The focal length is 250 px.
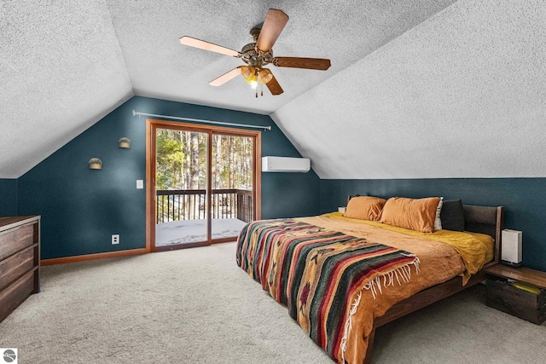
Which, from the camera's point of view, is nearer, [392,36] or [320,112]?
[392,36]

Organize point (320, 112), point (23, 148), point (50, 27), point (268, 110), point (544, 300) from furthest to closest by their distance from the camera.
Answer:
point (268, 110) > point (320, 112) > point (23, 148) > point (544, 300) > point (50, 27)

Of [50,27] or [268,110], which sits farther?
[268,110]

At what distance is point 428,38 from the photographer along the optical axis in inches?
80.0

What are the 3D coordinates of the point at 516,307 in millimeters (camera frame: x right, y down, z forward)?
(2048, 1055, 2090)

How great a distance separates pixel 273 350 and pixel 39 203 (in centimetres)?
354

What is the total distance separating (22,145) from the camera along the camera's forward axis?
8.25 feet

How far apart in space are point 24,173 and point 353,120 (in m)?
4.35

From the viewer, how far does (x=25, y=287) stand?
230cm

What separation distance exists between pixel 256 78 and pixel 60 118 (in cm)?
216

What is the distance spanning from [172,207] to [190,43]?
4891mm

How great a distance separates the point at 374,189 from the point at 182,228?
158 inches

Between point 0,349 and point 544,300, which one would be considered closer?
point 0,349

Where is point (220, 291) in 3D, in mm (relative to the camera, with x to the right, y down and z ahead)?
(-540, 1123, 2557)

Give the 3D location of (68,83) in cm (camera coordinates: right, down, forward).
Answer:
(-183, -88, 222)

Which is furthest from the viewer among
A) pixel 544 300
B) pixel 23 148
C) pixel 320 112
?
pixel 320 112

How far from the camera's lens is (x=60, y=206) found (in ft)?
11.0

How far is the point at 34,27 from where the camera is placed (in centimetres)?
147

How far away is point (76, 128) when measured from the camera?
314 centimetres

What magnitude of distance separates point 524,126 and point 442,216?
1.20 m

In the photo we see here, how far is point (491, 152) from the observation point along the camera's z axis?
2.61m

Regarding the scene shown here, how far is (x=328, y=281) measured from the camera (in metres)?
1.75

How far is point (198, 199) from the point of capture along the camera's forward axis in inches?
247
